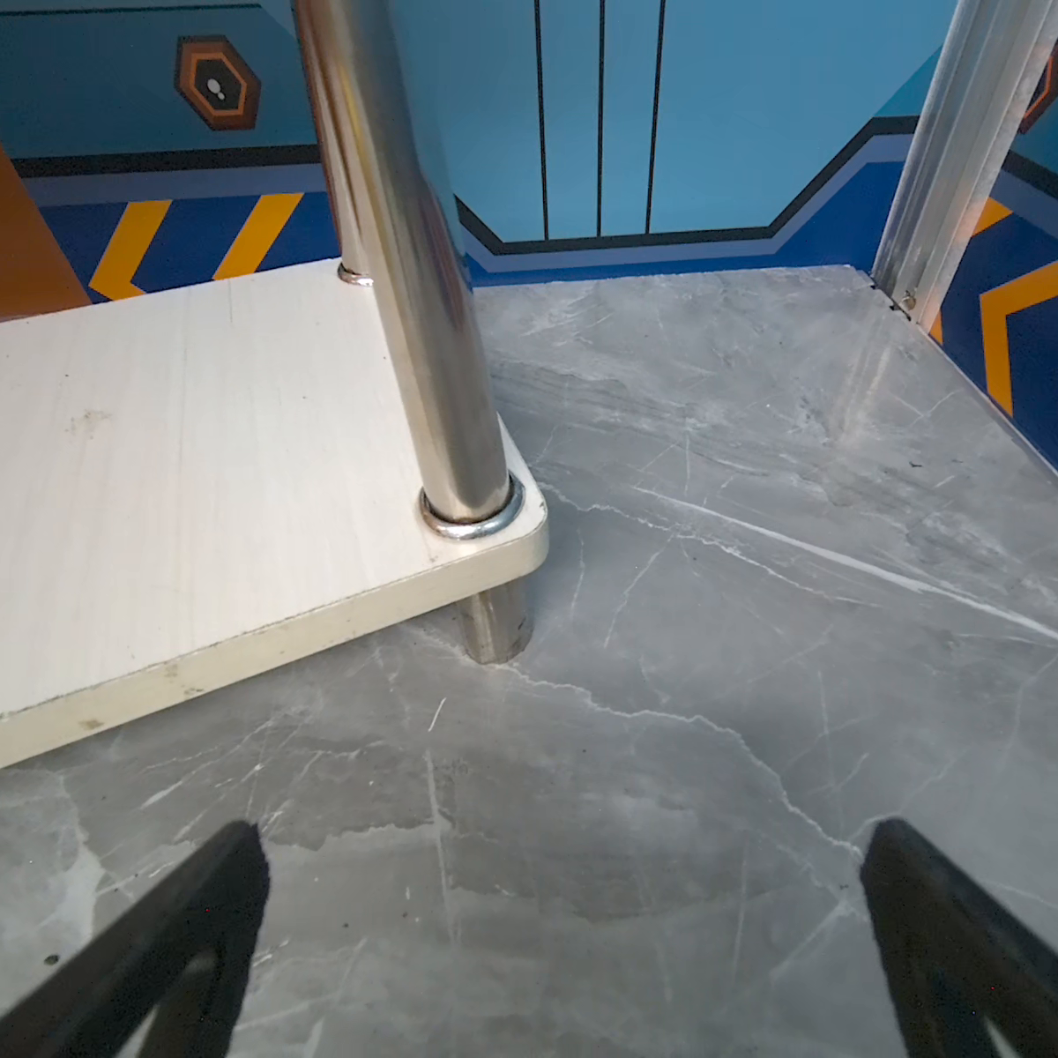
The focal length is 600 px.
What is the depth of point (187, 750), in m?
0.194
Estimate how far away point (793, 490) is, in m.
0.272
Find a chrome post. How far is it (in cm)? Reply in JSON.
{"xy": [472, 494], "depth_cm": 15.9}
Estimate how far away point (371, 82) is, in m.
0.103
